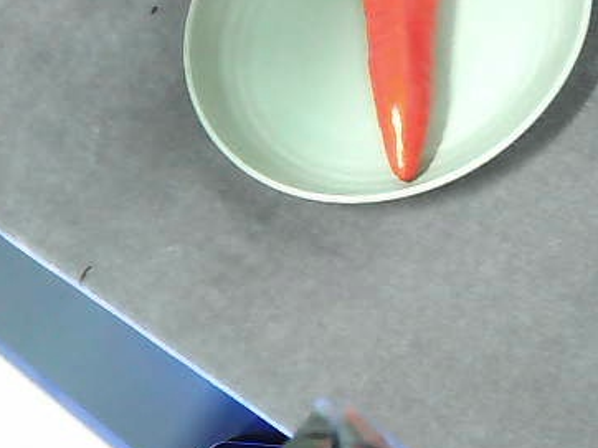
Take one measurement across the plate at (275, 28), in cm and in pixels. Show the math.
Physical span ≈ 20.0 cm
Opposite edges: (184, 46), (580, 46)
Apparent span = 580 - 184 = 396 px
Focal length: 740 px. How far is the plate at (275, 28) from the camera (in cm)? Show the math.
Distance = focal length × physical span / apparent span = 740 × 20.0 / 396 = 37.4 cm
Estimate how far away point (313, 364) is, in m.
0.344
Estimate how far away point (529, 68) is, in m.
0.346
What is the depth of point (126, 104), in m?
0.416
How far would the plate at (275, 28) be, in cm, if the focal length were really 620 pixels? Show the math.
Distance = focal length × physical span / apparent span = 620 × 20.0 / 396 = 31.3 cm
